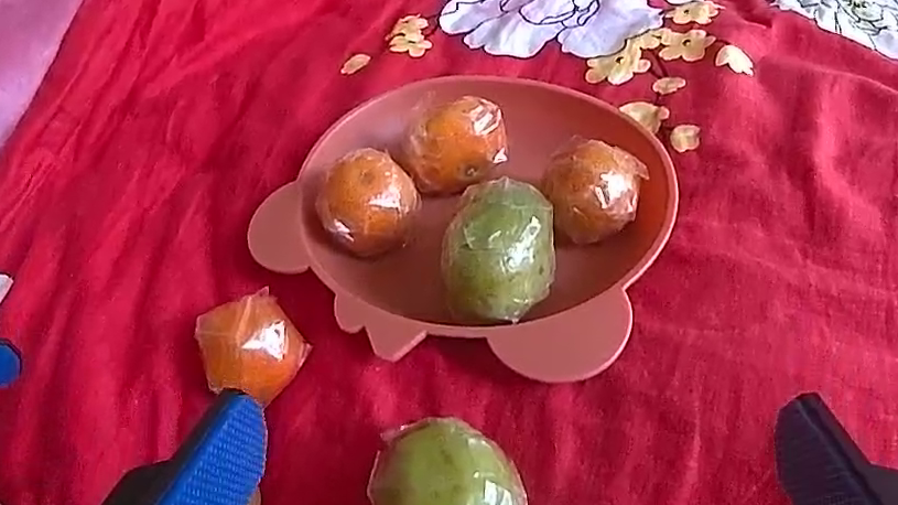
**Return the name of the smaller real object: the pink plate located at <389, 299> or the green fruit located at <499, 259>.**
the green fruit

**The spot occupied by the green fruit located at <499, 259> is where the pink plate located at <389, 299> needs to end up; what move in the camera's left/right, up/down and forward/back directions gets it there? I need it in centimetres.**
right by 4.2 centimetres, up by 1.7 centimetres, back by 3.1 centimetres

